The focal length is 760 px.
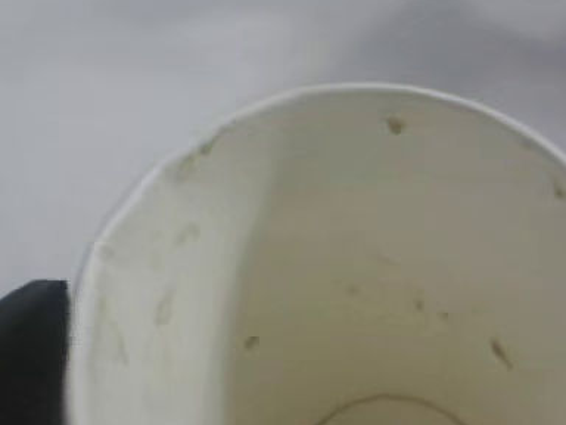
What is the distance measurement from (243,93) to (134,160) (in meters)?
0.054

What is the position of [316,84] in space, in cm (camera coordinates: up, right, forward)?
(5.4, 1.4, 32.2)

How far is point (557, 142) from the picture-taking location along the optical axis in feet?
0.975

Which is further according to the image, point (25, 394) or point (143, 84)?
point (143, 84)

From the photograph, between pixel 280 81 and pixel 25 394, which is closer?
pixel 25 394

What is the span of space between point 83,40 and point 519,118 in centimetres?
19.3

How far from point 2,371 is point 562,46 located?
29.5 centimetres

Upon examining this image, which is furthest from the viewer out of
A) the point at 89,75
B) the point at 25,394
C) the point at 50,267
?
the point at 89,75

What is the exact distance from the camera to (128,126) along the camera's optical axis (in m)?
0.310

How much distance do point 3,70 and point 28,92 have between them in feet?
0.062

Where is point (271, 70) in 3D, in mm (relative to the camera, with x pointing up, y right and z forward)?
(62, -5, 327)

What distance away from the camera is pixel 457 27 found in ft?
1.116

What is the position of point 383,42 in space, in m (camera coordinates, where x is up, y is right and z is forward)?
(0.077, 0.045, 0.335)

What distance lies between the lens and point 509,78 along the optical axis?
1.049 ft

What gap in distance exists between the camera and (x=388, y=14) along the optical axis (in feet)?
1.139

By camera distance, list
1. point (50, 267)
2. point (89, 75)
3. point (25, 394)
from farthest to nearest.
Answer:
point (89, 75) → point (50, 267) → point (25, 394)

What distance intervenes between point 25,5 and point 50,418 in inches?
11.20

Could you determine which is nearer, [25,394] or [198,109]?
[25,394]

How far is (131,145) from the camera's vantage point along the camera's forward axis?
0.999 feet

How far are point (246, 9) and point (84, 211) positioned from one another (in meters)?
0.127

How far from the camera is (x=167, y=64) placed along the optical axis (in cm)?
33.1

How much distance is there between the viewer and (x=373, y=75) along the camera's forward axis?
1.059 feet

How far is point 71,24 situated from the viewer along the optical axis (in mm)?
348
